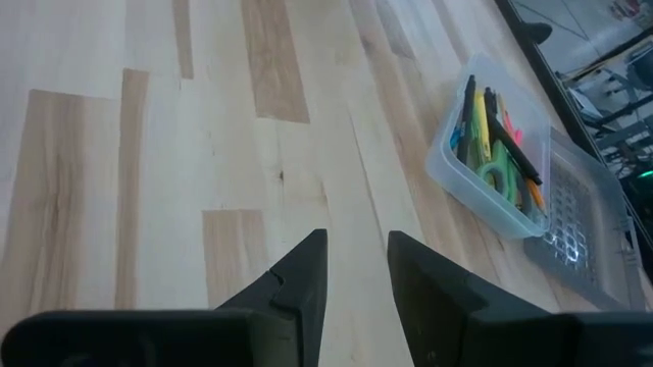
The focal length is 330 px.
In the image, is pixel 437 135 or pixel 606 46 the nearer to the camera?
pixel 437 135

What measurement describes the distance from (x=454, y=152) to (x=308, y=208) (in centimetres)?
18.2

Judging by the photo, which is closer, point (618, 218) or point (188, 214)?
point (188, 214)

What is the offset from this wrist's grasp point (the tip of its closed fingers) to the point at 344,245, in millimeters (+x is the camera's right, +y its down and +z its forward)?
(2, 24, 130)

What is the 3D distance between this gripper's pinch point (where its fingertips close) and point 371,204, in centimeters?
16.1

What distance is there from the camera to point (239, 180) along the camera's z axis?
22.1 centimetres

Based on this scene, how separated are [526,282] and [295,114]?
275 millimetres

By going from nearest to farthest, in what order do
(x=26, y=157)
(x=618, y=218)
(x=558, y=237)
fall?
(x=26, y=157)
(x=558, y=237)
(x=618, y=218)

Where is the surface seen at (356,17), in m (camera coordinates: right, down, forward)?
(0.034, -0.193, 0.379)

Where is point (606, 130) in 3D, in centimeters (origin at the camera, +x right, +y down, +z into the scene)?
(250.4, -49.1, 293.6)

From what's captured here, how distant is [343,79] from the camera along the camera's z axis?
0.32 m

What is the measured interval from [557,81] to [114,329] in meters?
0.71

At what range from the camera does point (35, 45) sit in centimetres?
19.4

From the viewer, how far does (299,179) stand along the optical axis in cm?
24.4

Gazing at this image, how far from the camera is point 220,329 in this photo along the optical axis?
0.04 metres

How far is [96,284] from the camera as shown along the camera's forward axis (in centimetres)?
16.0

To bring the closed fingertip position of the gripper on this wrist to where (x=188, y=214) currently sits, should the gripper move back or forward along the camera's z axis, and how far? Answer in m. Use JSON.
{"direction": "forward", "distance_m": 0.086}

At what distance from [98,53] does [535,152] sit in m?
0.44

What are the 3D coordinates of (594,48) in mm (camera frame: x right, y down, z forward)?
(2901, -1493, 3558)

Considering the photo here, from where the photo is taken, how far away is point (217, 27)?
270 mm

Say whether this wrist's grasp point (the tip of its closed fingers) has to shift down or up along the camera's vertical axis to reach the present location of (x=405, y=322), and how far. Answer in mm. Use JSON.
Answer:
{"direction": "down", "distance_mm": 19}

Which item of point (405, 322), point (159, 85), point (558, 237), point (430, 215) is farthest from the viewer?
point (558, 237)

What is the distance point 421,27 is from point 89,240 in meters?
0.45

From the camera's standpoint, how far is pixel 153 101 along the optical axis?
0.706ft

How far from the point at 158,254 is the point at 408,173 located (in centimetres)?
21.5

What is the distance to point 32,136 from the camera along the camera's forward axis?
0.17m

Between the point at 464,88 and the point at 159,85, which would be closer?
the point at 159,85
